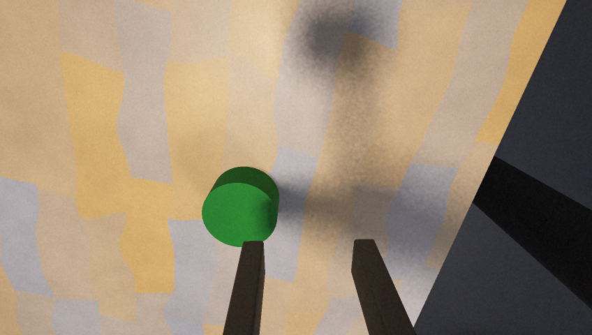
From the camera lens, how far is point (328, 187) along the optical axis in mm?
214

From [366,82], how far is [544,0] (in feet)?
0.354

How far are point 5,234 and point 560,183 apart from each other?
135.3cm

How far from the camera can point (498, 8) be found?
0.553 feet

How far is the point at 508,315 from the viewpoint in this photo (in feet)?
4.009

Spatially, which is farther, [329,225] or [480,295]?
[480,295]

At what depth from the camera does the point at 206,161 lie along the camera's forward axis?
0.206 meters

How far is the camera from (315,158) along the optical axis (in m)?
0.205

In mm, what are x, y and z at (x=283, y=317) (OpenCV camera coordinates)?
(-12, 137, 266)

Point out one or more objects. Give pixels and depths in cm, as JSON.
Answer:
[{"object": "cylinder", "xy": [241, 206], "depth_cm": 19.0}]

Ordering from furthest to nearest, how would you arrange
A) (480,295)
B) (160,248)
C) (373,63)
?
(480,295) → (160,248) → (373,63)

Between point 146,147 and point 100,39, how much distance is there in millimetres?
70

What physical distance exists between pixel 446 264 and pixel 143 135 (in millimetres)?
1208

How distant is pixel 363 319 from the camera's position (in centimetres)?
26.7

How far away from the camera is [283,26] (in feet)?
0.565

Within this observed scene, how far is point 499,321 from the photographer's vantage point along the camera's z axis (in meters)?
1.235

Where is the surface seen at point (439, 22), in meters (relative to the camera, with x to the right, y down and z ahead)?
(0.085, -0.085, 0.171)
